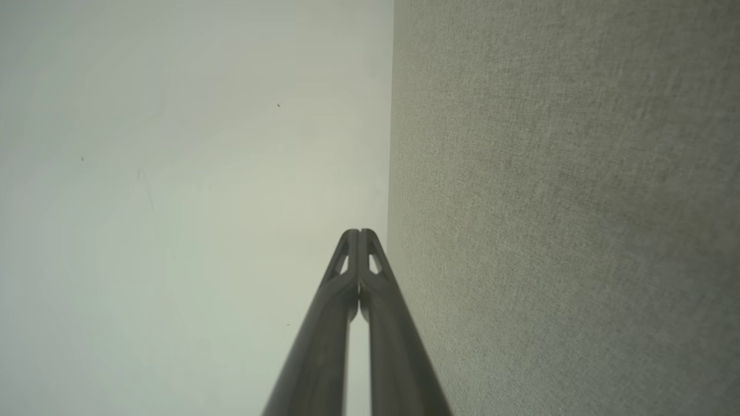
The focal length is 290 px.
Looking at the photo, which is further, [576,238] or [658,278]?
[576,238]

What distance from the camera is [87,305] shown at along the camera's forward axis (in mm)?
622

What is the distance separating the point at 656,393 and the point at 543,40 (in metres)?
0.158

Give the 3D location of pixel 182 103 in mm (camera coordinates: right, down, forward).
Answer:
(-334, -227, 499)

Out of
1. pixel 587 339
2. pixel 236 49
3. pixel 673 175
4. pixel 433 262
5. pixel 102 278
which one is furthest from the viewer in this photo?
pixel 102 278

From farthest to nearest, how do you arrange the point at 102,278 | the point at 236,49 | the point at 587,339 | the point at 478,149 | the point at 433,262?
1. the point at 102,278
2. the point at 236,49
3. the point at 433,262
4. the point at 478,149
5. the point at 587,339

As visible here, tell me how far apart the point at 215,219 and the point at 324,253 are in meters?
0.243

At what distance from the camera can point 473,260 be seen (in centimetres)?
20.7

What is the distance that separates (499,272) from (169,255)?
0.677m

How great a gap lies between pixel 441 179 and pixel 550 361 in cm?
15.9

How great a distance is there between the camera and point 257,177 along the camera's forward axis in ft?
1.907

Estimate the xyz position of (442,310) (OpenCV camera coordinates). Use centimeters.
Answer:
(6.7, 7.4, 26.0)

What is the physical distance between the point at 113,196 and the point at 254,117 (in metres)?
0.321

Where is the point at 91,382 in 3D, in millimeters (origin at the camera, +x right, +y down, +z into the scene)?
(-706, 387, 682)

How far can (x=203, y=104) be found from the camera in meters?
0.508

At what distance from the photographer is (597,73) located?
0.364 feet

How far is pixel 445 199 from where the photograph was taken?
0.806 ft

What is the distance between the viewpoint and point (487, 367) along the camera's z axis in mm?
197

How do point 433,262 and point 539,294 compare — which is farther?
point 433,262

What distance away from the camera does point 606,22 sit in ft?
0.343

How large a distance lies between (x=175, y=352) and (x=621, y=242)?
904 millimetres

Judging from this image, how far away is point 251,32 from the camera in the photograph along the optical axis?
1.543ft

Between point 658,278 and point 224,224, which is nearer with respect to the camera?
point 658,278
